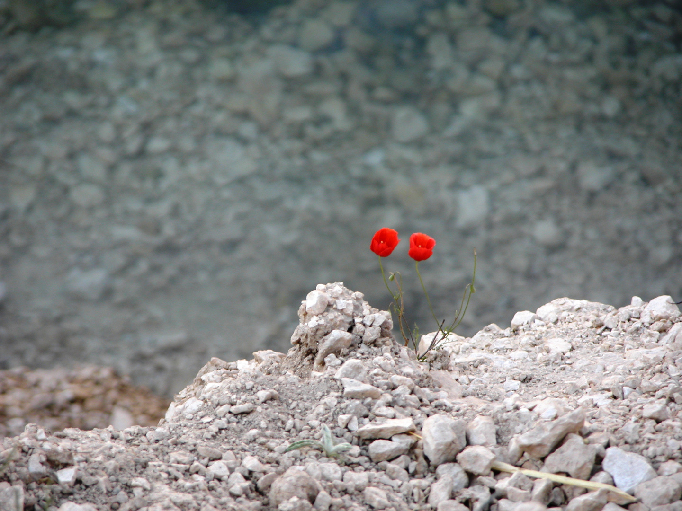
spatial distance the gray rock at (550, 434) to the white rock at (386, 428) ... 24.2 centimeters
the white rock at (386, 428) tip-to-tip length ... 9.1 centimeters
